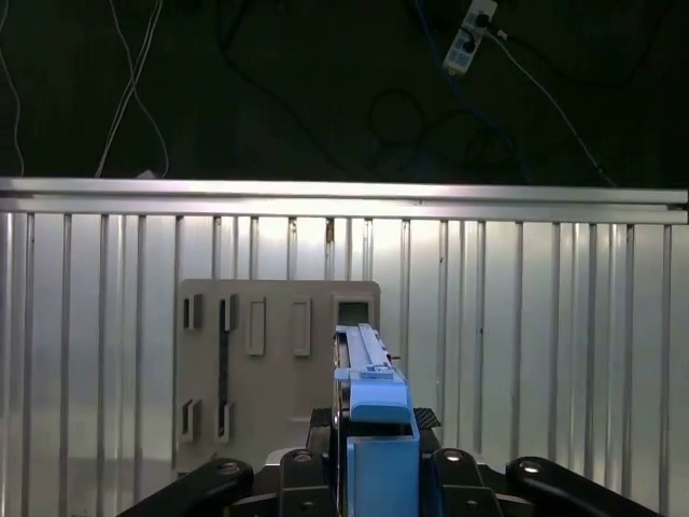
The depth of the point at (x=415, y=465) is 4.7 inches.
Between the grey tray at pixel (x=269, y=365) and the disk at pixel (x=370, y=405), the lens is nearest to the disk.
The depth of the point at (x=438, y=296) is 17.7 inches.
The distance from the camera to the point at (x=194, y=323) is 16.6 inches.
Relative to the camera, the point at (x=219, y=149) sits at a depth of 49.7 inches.
